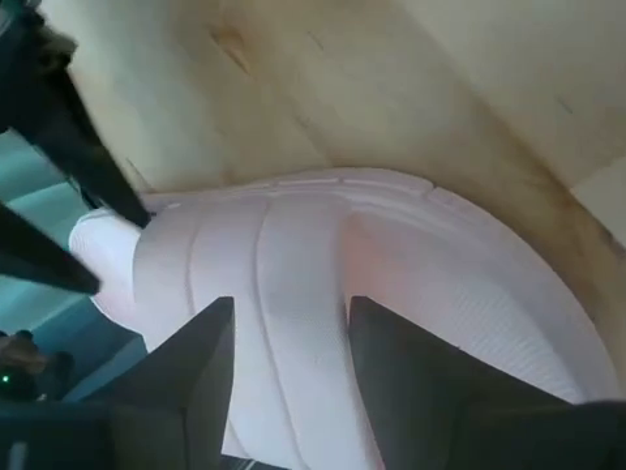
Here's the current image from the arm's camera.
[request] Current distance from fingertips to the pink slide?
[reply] around 26 millimetres
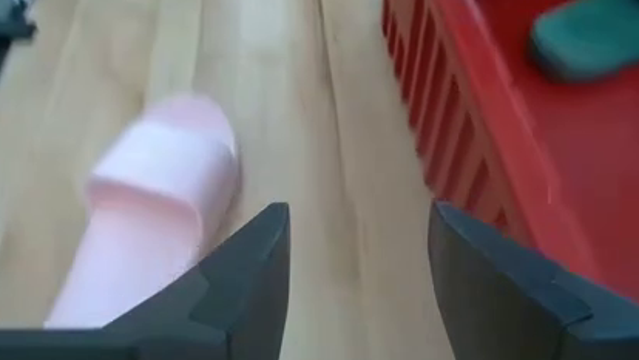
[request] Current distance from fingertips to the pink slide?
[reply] around 281 millimetres
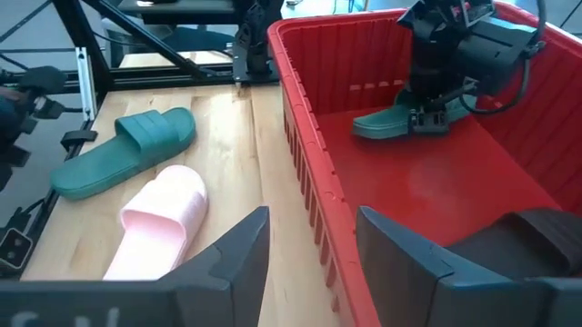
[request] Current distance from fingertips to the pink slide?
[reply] around 342 millimetres
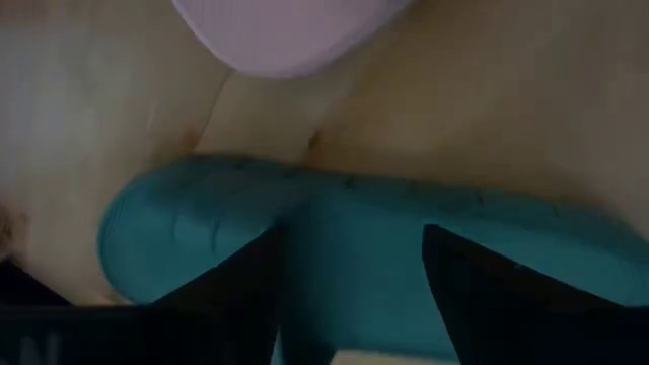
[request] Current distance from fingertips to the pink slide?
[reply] around 73 millimetres
